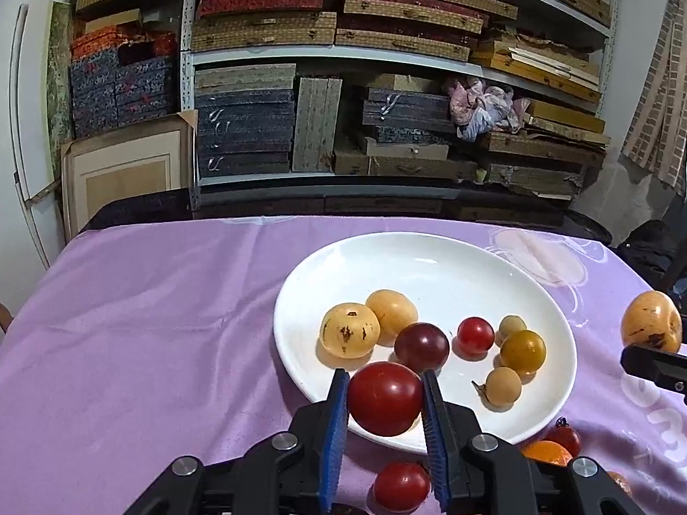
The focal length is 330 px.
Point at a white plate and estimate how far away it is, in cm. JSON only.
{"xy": [428, 261], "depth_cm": 36.9}
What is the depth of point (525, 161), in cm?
134.0
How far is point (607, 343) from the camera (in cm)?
31.5
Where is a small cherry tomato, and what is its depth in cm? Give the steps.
Pixel: (475, 336)
Opposite edges: (460, 323), (488, 350)
Size in pixels = sqrt((488 - 460)**2 + (350 - 323)**2) = 39 px
Real size ~ 3.3 cm
Distance from the camera = focal length * real size / size in pixels = 330 * 3.3 / 39 = 27.9 cm
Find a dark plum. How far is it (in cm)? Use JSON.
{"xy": [421, 347], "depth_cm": 23.5}
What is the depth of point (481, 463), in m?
0.07
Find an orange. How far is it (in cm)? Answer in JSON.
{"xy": [547, 452], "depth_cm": 17.1}
